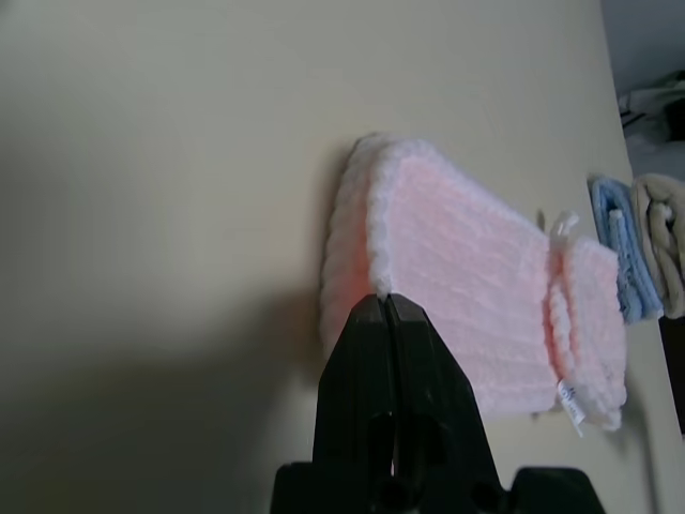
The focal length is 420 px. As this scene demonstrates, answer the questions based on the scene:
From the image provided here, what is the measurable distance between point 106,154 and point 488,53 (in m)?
0.30

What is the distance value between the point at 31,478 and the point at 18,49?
3.66 inches

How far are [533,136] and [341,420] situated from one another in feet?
1.18

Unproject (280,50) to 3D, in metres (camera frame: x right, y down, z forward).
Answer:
(-0.023, -0.077, 0.153)

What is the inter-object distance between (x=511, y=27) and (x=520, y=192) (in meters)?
0.17

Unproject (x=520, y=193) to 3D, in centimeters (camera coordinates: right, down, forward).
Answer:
(13.4, -5.2, 31.5)

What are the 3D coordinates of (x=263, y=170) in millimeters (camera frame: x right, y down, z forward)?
(-26, -30, 138)

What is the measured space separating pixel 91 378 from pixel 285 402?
0.182ft

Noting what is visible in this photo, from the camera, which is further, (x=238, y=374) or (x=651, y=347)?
(x=651, y=347)

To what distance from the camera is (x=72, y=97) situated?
0.10m

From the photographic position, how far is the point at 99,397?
9.4 cm

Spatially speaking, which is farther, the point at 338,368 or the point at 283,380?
the point at 283,380

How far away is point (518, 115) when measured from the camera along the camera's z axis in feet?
1.13

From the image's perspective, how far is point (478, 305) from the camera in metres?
0.19

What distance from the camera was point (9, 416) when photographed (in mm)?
83

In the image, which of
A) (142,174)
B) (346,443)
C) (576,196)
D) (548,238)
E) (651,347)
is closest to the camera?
(346,443)

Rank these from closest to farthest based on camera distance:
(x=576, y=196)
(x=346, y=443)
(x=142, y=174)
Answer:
(x=346, y=443) → (x=142, y=174) → (x=576, y=196)

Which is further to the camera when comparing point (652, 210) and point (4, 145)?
point (652, 210)

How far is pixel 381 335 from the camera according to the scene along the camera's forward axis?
0.313 ft

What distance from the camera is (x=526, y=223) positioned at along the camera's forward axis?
0.771 feet

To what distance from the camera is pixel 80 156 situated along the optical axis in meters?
0.10

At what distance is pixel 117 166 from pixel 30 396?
0.06m

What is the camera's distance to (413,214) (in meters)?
0.16
